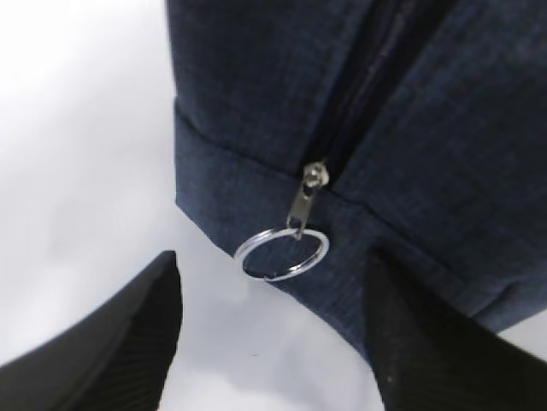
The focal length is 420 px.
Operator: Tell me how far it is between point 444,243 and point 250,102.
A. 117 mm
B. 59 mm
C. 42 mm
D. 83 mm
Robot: B. 59 mm
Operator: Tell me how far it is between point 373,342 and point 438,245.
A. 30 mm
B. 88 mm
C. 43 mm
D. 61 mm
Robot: A. 30 mm
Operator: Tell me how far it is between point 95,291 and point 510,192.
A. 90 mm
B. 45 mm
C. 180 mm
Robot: C. 180 mm
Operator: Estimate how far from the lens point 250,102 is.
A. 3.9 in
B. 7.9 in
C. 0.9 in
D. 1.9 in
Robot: A. 3.9 in
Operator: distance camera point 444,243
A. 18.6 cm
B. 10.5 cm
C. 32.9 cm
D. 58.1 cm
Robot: B. 10.5 cm
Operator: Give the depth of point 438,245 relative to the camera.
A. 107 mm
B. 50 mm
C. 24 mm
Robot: A. 107 mm
